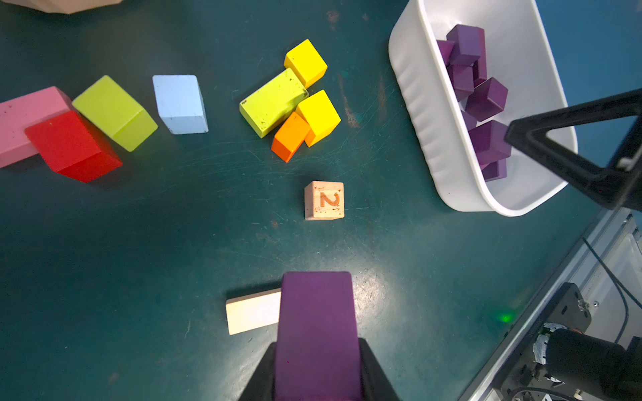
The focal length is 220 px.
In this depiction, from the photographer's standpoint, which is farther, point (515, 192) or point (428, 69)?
point (515, 192)

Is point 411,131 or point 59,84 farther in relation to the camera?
point 411,131

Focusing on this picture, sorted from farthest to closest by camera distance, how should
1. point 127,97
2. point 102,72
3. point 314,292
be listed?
point 102,72 → point 127,97 → point 314,292

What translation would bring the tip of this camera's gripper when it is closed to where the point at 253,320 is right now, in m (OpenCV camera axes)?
(-0.052, 0.030, 0.093)

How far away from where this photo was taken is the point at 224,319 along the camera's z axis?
19.5cm

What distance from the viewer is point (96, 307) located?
0.169m

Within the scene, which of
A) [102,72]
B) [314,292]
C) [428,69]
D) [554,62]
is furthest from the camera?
[554,62]

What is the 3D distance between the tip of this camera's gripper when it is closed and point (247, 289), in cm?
12.3

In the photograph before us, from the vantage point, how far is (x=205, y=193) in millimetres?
195

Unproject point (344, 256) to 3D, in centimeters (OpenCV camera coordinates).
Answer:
(2.9, 3.7, 23.1)

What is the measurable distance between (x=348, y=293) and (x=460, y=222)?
10.05 inches

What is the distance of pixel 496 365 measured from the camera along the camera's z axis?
0.285 meters

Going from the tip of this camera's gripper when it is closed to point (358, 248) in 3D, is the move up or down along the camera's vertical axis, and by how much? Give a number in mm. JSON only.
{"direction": "up", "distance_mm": 20}

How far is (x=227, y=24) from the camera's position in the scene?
208 millimetres

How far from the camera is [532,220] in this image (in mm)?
323

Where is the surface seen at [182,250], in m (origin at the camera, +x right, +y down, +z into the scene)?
(-0.112, 0.025, 0.188)

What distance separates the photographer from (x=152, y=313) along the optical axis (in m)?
0.179

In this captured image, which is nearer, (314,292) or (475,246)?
(314,292)

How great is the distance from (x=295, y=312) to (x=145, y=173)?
0.177 m

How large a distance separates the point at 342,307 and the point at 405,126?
24.0 cm

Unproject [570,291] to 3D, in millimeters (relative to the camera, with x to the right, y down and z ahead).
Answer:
(375, 100, 330)

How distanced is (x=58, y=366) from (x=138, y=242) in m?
0.095

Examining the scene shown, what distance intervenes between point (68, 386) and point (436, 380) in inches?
13.34

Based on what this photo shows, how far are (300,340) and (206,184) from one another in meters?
0.162

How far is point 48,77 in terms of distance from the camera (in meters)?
0.167

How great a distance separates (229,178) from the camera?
0.201 metres

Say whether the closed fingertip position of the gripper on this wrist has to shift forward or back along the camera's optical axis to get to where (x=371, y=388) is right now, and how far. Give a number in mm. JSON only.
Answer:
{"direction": "back", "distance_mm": 28}
